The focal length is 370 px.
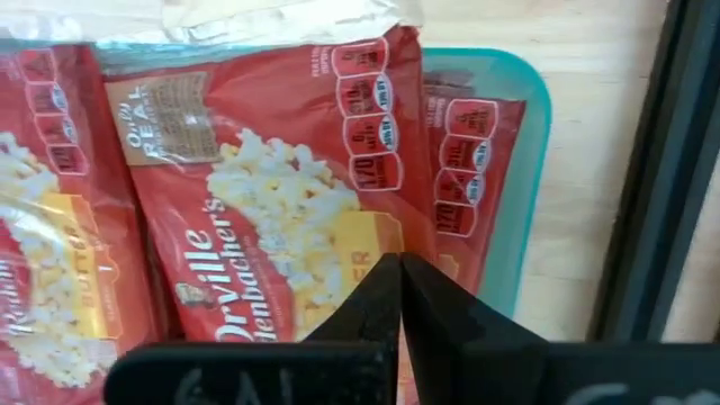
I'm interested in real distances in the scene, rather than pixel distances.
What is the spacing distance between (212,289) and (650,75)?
192mm

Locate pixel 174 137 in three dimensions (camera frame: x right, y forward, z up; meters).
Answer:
(-0.057, 0.111, 0.021)

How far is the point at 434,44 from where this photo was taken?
158 millimetres

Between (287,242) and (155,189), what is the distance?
0.163 feet

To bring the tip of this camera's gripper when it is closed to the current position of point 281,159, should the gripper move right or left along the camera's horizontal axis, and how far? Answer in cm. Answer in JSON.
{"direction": "left", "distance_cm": 3.3}

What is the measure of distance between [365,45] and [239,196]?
5.8 cm

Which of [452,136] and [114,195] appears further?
[114,195]

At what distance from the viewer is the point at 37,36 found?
0.188 metres

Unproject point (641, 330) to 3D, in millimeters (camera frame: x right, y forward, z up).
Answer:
(124, 158, -55)

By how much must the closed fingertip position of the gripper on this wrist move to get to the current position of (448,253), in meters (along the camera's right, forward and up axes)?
(0.017, 0.004, 0.004)

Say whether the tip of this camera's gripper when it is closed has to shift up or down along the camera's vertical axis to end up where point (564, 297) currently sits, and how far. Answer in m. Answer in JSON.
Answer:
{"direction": "down", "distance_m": 0.026}

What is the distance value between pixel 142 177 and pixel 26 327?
0.312 ft

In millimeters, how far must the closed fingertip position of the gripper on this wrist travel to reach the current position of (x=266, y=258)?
43

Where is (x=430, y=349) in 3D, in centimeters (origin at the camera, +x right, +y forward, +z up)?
(1.4, 7.3, -2.9)

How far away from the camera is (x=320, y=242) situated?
0.366ft

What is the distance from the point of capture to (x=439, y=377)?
0.224ft

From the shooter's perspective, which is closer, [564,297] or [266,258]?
[266,258]

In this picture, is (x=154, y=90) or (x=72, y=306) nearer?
(x=154, y=90)

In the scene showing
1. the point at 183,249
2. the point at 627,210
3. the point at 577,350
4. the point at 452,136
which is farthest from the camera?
the point at 627,210

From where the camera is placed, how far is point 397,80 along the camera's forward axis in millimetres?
88

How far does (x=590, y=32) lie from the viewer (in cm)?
14.7

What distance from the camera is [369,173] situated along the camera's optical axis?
0.098m

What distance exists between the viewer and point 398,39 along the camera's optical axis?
3.37 inches

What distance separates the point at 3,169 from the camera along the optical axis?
13.0cm

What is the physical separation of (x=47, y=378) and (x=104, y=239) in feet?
0.268

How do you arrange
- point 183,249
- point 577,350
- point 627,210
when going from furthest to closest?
point 627,210 → point 183,249 → point 577,350
